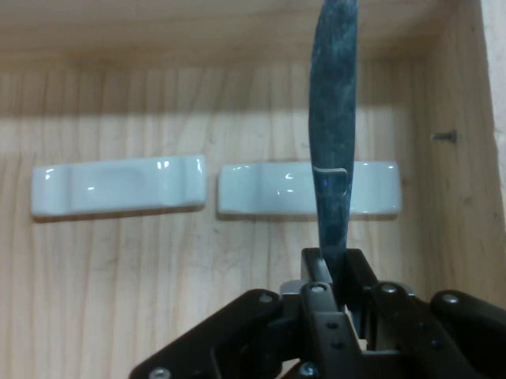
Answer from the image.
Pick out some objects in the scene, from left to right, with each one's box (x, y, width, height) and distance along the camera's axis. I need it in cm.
1. white ceramic chopstick rest: [32, 156, 174, 60]; 30.8 cm
2. white ceramic chopstick rest: [218, 161, 184, 54]; 30.1 cm
3. metal screw: [259, 293, 14, 10]; 13.4 cm
4. metal screw: [311, 284, 15, 8]; 14.1 cm
5. metal screw: [381, 283, 16, 11]; 13.8 cm
6. metal screw: [431, 129, 26, 15]; 26.7 cm
7. metal screw: [442, 294, 17, 10]; 13.2 cm

